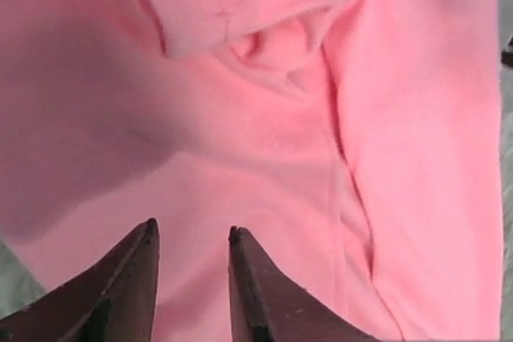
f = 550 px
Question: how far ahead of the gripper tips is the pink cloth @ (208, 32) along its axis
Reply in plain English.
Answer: Looking down the gripper's axis, the fingertips are behind the pink cloth @ (208, 32) by 0.025 meters.

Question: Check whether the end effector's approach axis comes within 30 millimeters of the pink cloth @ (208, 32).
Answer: No

